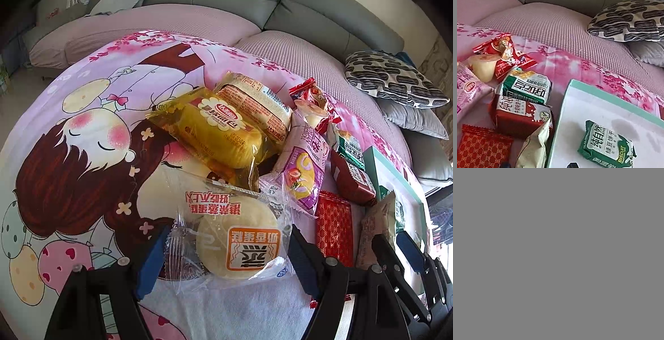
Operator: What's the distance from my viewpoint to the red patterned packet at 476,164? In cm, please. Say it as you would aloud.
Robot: Thirteen centimetres.
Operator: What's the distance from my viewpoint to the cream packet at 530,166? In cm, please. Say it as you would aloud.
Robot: Ten centimetres.
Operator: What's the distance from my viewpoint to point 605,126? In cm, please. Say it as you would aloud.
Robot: Twenty-four centimetres.
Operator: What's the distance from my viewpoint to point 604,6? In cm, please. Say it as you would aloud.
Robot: Eighty-four centimetres.
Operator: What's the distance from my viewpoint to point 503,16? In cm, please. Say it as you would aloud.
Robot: Forty-nine centimetres.
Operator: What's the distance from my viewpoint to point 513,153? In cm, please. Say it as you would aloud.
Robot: Sixteen centimetres.
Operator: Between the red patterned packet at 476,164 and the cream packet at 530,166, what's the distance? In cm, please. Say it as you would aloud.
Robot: Seven centimetres.
